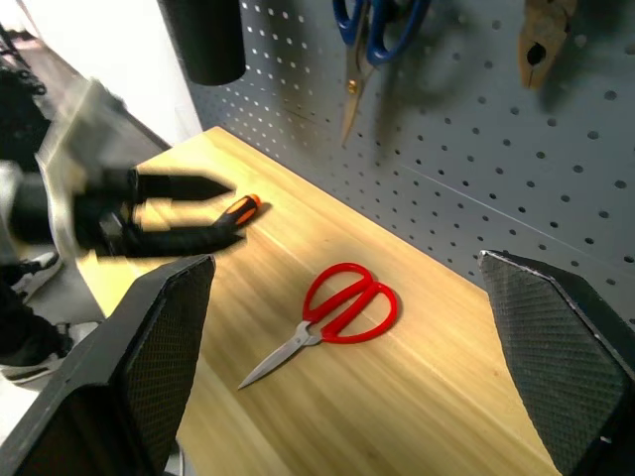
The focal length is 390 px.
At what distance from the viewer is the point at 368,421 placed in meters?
0.320

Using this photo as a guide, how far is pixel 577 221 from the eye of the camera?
0.284m

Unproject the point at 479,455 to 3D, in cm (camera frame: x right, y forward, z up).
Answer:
(12.6, 29.0, -16.5)

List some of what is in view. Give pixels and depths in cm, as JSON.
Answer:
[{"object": "small screwdriver", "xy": [238, 211], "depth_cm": 50.0}]

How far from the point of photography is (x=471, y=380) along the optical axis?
1.085 ft

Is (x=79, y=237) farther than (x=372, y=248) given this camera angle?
No

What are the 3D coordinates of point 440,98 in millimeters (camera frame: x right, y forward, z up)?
(103, 313, 111)

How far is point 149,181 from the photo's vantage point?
292 millimetres

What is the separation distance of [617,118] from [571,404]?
0.745 ft

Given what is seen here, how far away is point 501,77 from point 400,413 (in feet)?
0.873

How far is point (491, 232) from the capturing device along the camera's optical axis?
1.172 feet

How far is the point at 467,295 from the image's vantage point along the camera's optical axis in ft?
1.279

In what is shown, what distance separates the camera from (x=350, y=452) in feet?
1.002

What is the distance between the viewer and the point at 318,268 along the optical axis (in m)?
0.444

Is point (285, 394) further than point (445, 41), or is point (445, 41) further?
point (285, 394)

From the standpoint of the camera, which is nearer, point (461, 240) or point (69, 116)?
point (69, 116)

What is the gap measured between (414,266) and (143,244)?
28.6cm

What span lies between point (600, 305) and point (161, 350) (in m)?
0.079
